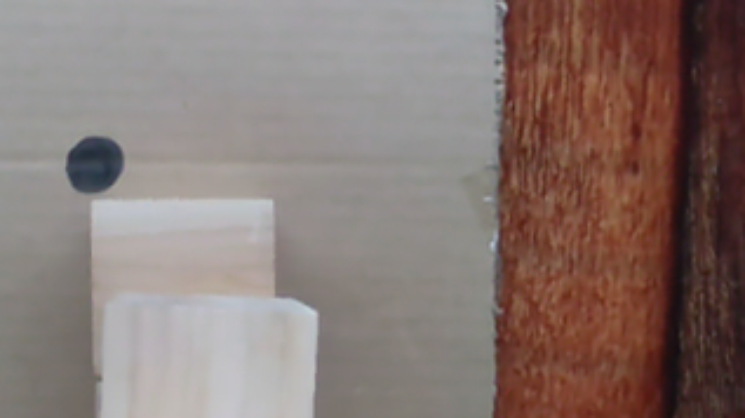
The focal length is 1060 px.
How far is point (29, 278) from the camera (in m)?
0.404
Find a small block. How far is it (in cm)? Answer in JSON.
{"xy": [207, 365], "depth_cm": 29.1}
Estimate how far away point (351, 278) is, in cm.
41.1
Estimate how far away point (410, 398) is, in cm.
41.6
